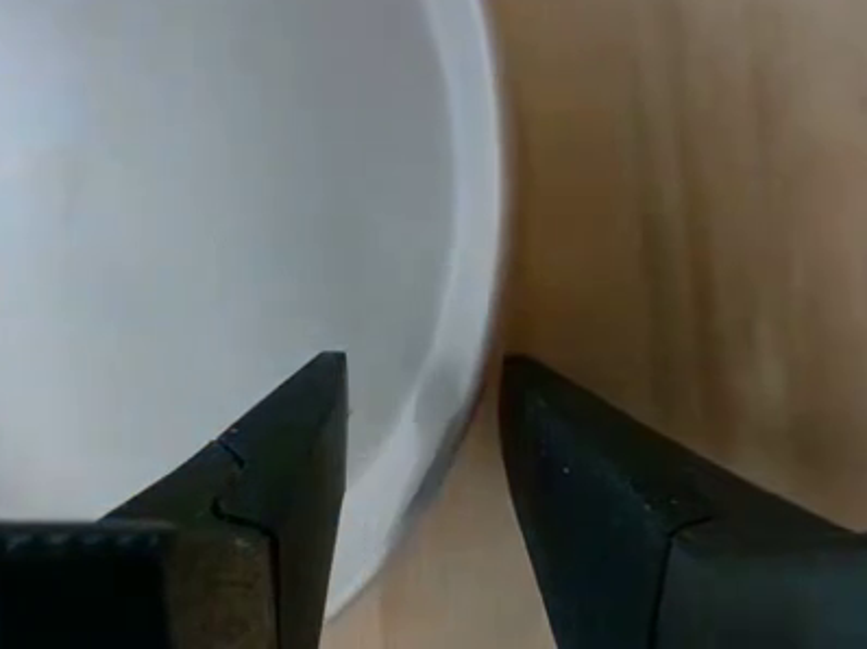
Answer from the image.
The off-white plate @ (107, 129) is on the left or the right of the end effector?
=> left
In gripper-forward terms, how far away is the off-white plate from the tips (inches)?
=> 1.7 inches
